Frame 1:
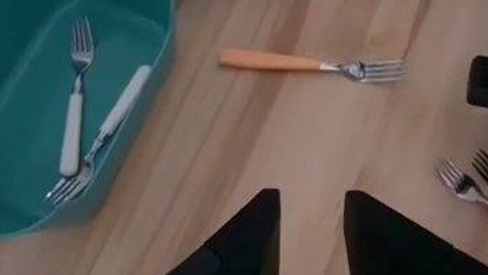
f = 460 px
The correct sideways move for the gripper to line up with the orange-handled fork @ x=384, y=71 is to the right.
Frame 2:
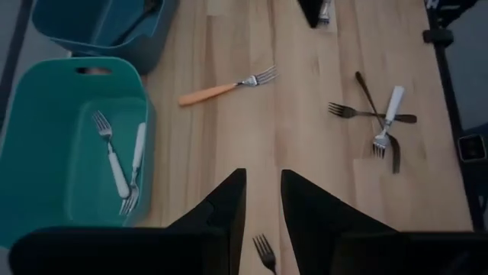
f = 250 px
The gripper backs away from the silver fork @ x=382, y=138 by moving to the left.
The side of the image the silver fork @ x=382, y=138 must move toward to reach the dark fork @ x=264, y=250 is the left.
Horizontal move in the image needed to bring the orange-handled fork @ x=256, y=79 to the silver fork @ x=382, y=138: right.
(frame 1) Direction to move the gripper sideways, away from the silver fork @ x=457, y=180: left.
